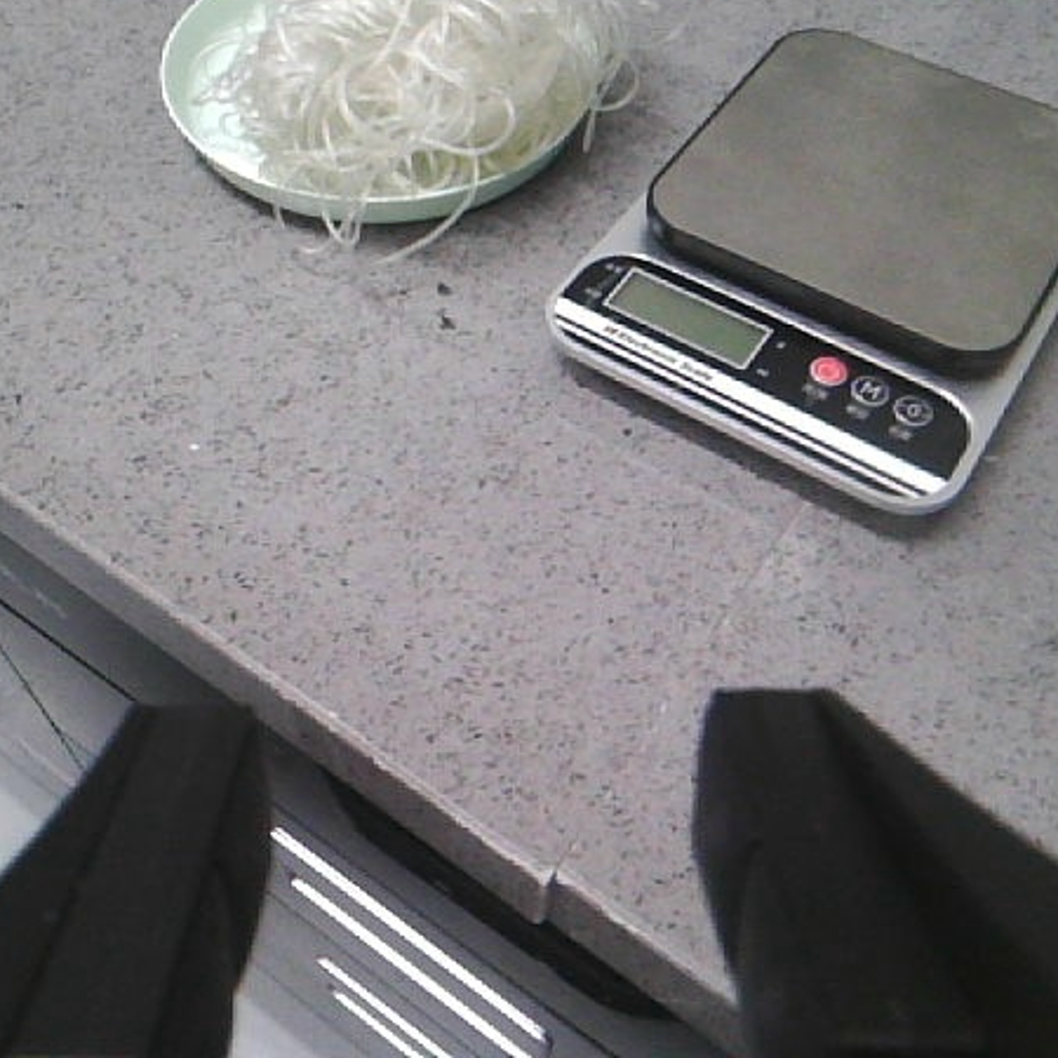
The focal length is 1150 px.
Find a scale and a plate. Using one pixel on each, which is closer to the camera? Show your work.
Scale: pixel (835, 280), depth ≈ 39.1 cm
Plate: pixel (224, 12), depth ≈ 52.2 cm
Compare the depths: 39.1 < 52.2
Closer: scale
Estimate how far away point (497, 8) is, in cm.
39.9
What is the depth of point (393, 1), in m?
0.421
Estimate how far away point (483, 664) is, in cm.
34.3
